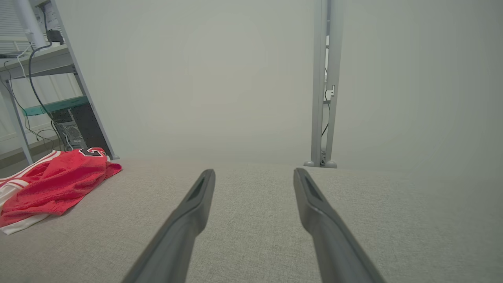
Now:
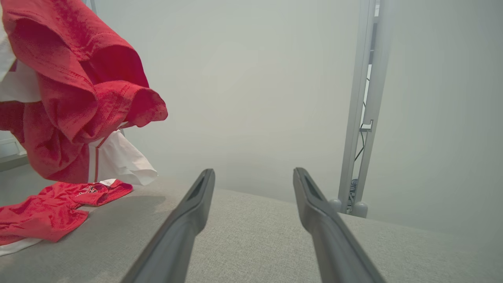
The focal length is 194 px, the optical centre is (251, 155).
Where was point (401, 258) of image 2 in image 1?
[350, 190]
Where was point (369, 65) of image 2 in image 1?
[328, 38]
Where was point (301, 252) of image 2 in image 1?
[274, 194]
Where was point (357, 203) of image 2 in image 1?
[328, 162]
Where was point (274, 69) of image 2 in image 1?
[243, 46]
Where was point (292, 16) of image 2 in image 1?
out of view
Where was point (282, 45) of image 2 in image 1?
[249, 22]
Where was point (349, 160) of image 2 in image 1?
[317, 127]
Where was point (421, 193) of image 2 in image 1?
[378, 149]
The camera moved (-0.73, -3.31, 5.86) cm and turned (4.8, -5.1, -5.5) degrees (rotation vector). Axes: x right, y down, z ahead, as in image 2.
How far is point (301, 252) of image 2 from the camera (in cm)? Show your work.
Same point in image 1: (274, 194)
Lens distortion: small
With the camera's turn undone = (274, 194) rotated by (-4.8, 5.1, 5.5) degrees = (288, 215)
Parallax in y = 215 - 252 = -37 px
Pixels from centre = 215 - 155 = 60 px
Depth = (focal length * move down - pixels from centre * move ahead) / parallax = (194 * (-3.31) - 60 * 5.86) / (-37) = (-642.14 - 351.6) / (-37) = -993.74 / (-37) = 26.9 cm
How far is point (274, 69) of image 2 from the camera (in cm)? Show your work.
Same point in image 1: (243, 46)
Lens distortion: small
With the camera's turn undone = (243, 46) rotated by (-4.8, 5.1, 5.5) degrees = (270, 67)
Parallax in x = 270 - 274 = -4 px, too small to triangulate
Depth by eye ≈ 57.8 cm
